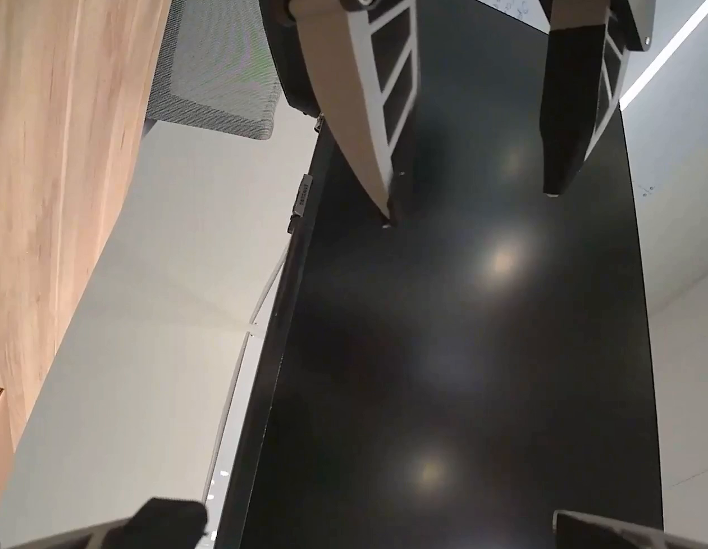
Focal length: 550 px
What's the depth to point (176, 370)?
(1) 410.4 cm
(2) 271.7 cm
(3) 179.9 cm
2
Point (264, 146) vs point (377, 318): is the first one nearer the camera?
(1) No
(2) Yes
1
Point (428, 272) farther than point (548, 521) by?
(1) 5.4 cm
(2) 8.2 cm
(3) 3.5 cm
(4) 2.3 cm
2
